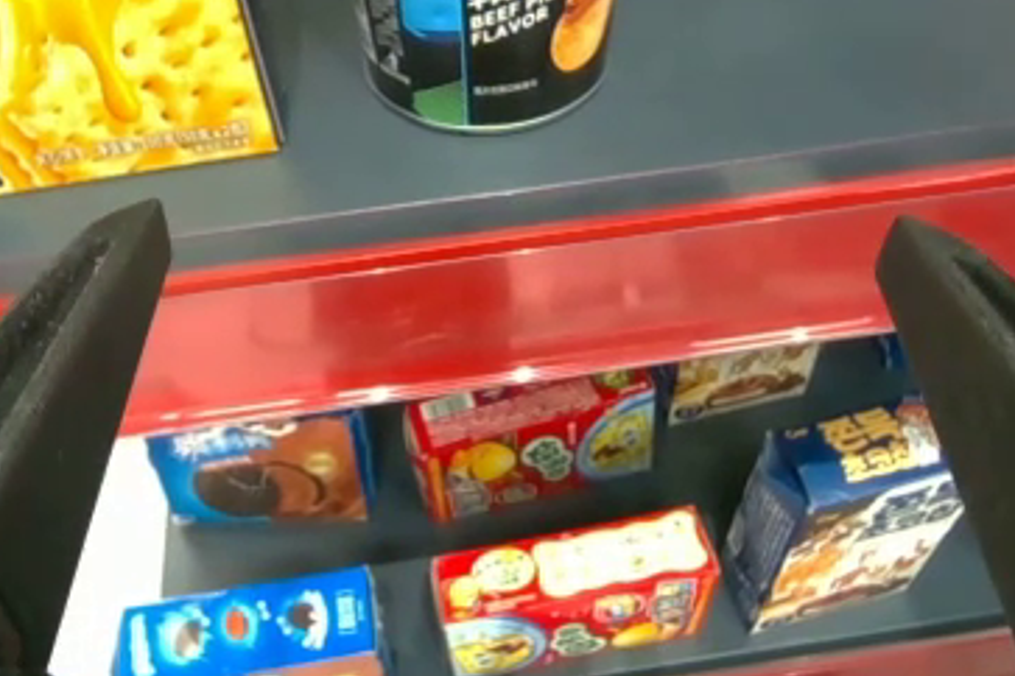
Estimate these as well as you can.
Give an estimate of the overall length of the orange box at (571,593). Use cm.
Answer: 14.2 centimetres
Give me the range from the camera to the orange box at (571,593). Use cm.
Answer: 46.0 centimetres
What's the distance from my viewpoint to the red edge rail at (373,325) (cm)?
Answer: 21.5 centimetres
